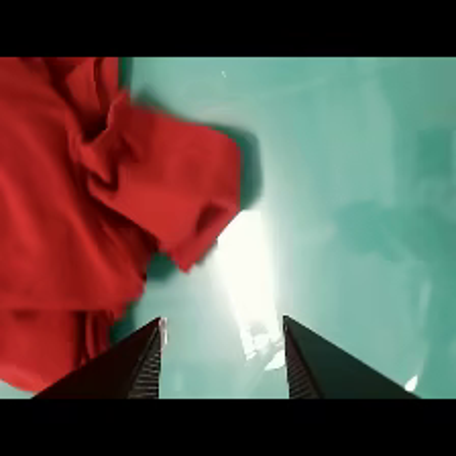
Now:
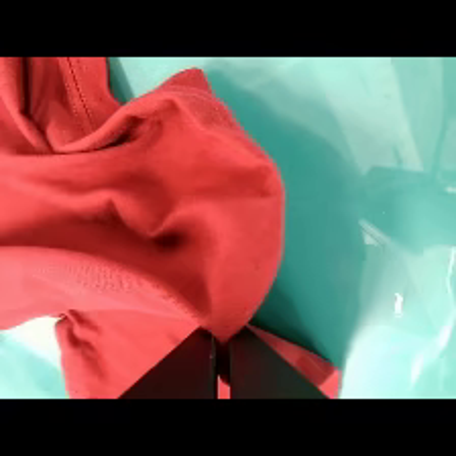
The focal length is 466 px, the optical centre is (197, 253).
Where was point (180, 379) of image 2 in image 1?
on the gripper
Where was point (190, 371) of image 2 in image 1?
on the gripper
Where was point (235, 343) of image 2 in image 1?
on the gripper
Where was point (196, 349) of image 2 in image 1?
on the gripper
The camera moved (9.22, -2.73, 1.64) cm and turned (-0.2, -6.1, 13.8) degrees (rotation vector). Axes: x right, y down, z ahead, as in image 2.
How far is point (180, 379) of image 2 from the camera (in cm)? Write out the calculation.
Match in image 1: it moves with the camera, so can't triangulate
Depth ≈ 13.6 cm
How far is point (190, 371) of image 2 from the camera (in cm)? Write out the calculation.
Match in image 1: it moves with the camera, so can't triangulate
Depth ≈ 14.2 cm
